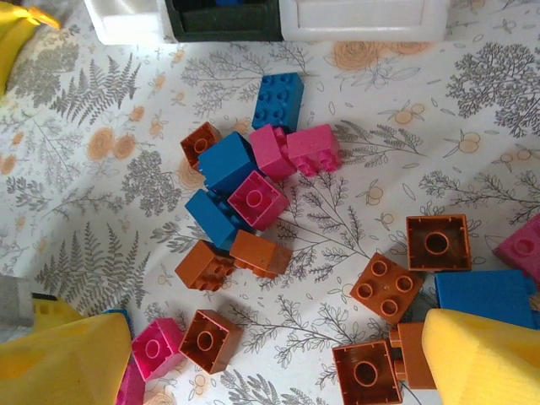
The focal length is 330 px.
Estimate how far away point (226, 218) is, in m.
0.24
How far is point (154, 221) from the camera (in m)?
0.31
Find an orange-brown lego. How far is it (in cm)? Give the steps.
Position in the image: (386, 287)
Edge pixels: (372, 309), (400, 266)
Span in the image = √((400 − 372)² + (309 − 266)²) = 51 px
True span ≈ 3.0 cm
Distance from the camera = focal length × true span / span in the image = 330 × 3.0 / 51 = 19.4 cm
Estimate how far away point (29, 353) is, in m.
0.07
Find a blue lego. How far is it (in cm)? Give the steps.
Position in the image: (282, 90)
Edge pixels: (257, 98), (299, 105)
Span in the image = √((299 − 257)² + (105 − 98)²) = 43 px
True span ≈ 3.5 cm
Distance from the camera = focal length × true span / span in the image = 330 × 3.5 / 43 = 26.9 cm
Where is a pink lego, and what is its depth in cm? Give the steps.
Position in the image: (256, 200)
Edge pixels: (239, 186), (276, 218)
Span in the image = √((276 − 239)² + (218 − 186)²) = 49 px
True span ≈ 3.7 cm
Distance from the camera = focal length × true span / span in the image = 330 × 3.7 / 49 = 24.9 cm
